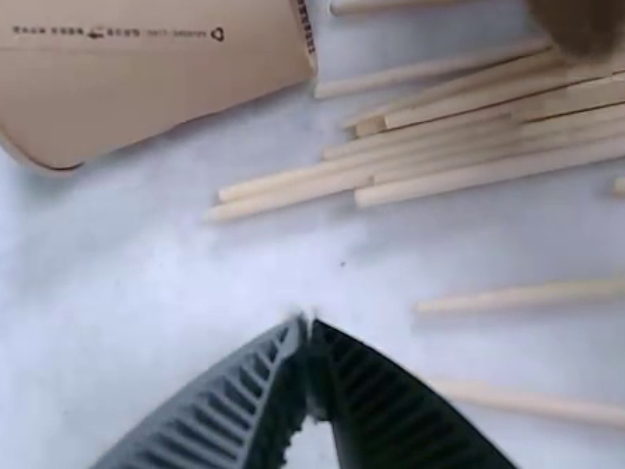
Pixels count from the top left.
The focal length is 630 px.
When the spot at pixel (378, 188) and the spot at pixel (54, 236) are compared by camera distance, the farther is the spot at pixel (54, 236).
The Euclidean distance from the spot at pixel (201, 343) to the spot at pixel (54, 236) measures 2.7 inches.
The estimated depth of the spot at pixel (201, 343) from the camera is 7.3 inches.
Between the spot at pixel (291, 225) and the spot at pixel (6, 197), the object deeper in the scene is the spot at pixel (6, 197).
The spot at pixel (153, 222) and the spot at pixel (378, 188) sit about 2.9 inches from each other.
As for the spot at pixel (153, 222) and the spot at pixel (534, 197), the farther away is the spot at pixel (153, 222).
As the crow flies, the spot at pixel (6, 197) to the spot at pixel (291, 225) is 4.4 inches.
